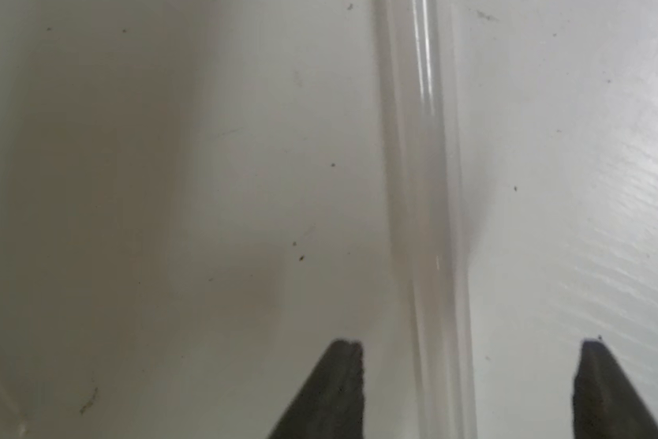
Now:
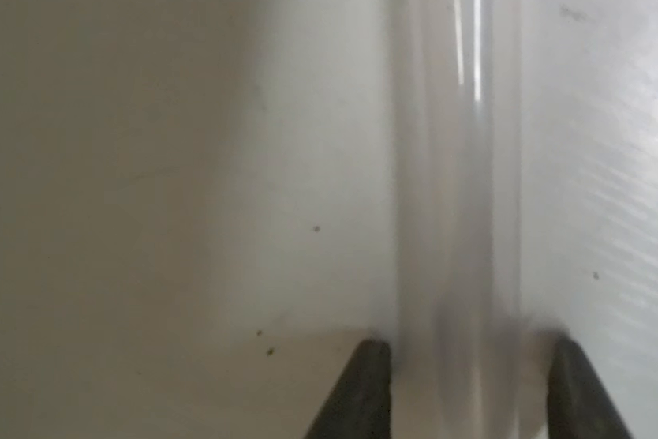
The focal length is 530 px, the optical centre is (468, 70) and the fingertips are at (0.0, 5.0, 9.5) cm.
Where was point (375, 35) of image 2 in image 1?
[368, 35]
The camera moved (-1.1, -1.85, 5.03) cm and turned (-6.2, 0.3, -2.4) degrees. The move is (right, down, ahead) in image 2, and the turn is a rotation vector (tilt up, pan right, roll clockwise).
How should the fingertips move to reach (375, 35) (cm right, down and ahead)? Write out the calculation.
In image 1: (368, 35)
Lens distortion: small
Without the rotation = (368, 35) rotated by (6.2, -0.3, 2.4) degrees = (367, -28)
Shift in y = -28 - 35 = -63 px
Pixels from centre = -28 - 70 = -98 px
Depth = (focal length * move down - pixels from centre * move ahead) / shift = (530 * (-1.85) - (-98) * 5.03) / (-63) = (-980.5 - (-492.94)) / (-63) = -487.56 / (-63) = 7.7 cm
Right of the camera = (x - centre x) * depth / focal length = (375 - 468) * 7.7 / 530 = -1.4 cm
Down from the camera = (y - centre y) * depth / focal length = (35 - 70) * 7.7 / 530 = -0.5 cm
Offset = (right, down, depth) - fingertips = (-1.4, -0.5, 7.7) - (0.0, 5.0, 9.5) = (-1.4, -5.5, -1.8) cm
Between the fingers? no
